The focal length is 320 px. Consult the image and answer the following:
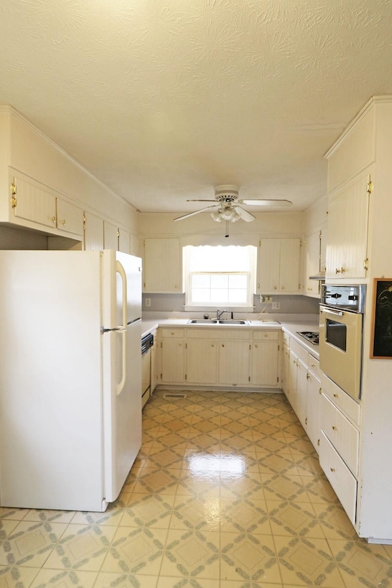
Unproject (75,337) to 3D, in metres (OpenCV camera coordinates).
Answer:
(-0.75, 0.27, 1.99)

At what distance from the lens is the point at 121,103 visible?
177cm

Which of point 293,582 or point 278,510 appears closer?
point 293,582

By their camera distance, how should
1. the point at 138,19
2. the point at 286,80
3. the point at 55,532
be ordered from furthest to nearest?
the point at 55,532 → the point at 286,80 → the point at 138,19

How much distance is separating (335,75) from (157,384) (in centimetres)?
383

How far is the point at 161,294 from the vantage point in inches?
193

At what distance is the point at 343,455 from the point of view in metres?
2.00

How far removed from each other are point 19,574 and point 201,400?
8.54 feet

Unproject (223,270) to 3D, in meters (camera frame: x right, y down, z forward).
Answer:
(0.41, -0.34, 4.87)

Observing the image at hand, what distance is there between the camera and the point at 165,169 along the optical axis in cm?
283

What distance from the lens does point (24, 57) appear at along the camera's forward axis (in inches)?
55.9

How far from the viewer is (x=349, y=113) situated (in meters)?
1.87

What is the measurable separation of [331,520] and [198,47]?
8.73ft

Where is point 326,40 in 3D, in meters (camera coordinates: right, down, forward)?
(0.51, -0.99, 1.31)

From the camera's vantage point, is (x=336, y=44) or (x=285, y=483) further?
(x=285, y=483)

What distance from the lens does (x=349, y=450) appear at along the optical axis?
6.23 feet

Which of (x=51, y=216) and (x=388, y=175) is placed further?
(x=51, y=216)

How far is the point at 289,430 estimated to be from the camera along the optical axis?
10.5 ft

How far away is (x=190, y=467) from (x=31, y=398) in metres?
1.37

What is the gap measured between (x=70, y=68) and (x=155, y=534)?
250 centimetres

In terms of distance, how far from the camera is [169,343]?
4.32m

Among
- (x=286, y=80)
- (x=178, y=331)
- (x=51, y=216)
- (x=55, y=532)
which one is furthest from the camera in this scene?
(x=178, y=331)

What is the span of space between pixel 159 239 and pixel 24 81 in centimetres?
307
